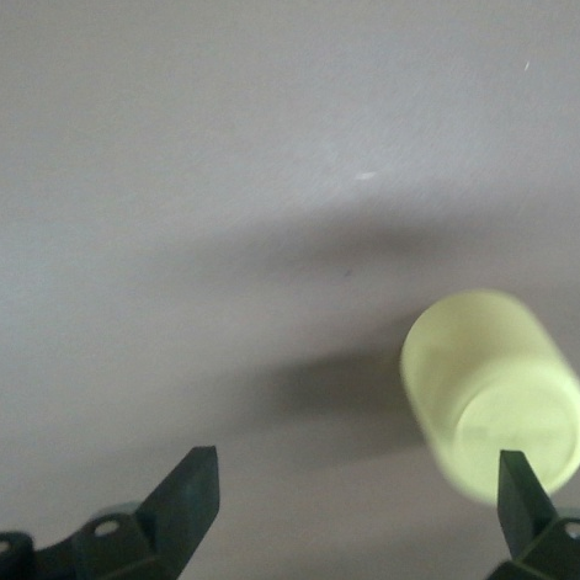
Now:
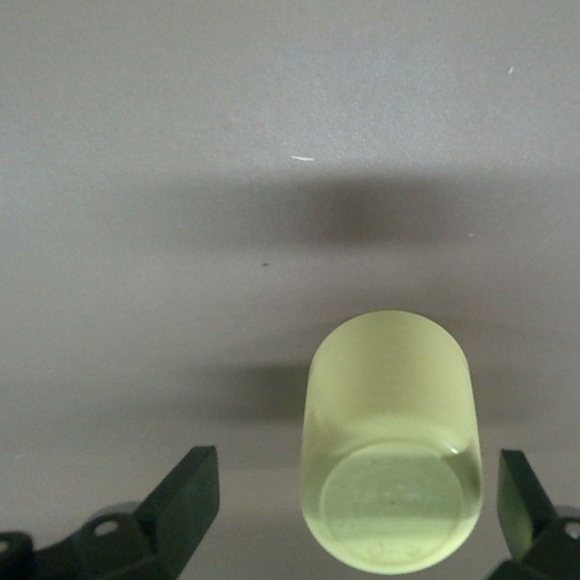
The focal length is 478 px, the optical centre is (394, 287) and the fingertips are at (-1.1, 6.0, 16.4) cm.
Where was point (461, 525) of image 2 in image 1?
[576, 450]
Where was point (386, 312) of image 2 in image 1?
[459, 294]
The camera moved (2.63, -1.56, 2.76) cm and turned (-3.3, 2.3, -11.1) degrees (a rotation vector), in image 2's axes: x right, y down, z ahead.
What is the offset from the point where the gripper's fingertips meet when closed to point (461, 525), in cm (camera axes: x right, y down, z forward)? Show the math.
Same point in image 1: (576, 450)
Lens distortion: small
Corrected for the turn = (576, 450) rotated by (3.3, -2.3, 11.1) degrees = (520, 447)
Shift in y = 447 − 525 = -78 px
Pixels from centre = 447 − 287 = 160 px
Depth = (focal length × move down − pixels from centre × move ahead) / shift = (478 × (-1.56) − 160 × 2.76) / (-78) = (-745.68 − 441.6) / (-78) = -1187.28 / (-78) = 15.2 cm
Right of the camera = (x − centre x) × depth / focal length = (461 − 394) × 15.2 / 478 = 2.1 cm
Down from the camera = (y − centre y) × depth / focal length = (525 − 287) × 15.2 / 478 = 7.6 cm
From the fingertips = (right, down, depth) − fingertips = (2.1, 7.6, 15.2) − (-1.1, 6.0, 16.4) = (3.2, 1.6, -1.2) cm
Between the fingers? maybe
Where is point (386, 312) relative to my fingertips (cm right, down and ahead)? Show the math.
Same point in image 1: (459, 294)
Lens distortion: small
Corrected for the turn = (459, 294) rotated by (3.3, -2.3, 11.1) degrees = (440, 277)
Shift in x = 440 − 386 = 54 px
Pixels from centre = 440 − 394 = 46 px
Depth = (focal length × move right − pixels from centre × move ahead) / shift = (478 × 2.63 − 46 × 2.76) / 54 = (1257.14 − 126.96) / 54 = 1130.18 / 54 = 20.9 cm
Right of the camera = (x − centre x) × depth / focal length = (386 − 394) × 20.9 / 478 = -0.3 cm
Down from the camera = (y − centre y) × depth / focal length = (312 − 287) × 20.9 / 478 = 1.1 cm
From the fingertips = (right, down, depth) − fingertips = (-0.3, 1.1, 20.9) − (-1.1, 6.0, 16.4) = (0.8, -4.9, 4.5) cm
Between the fingers? no
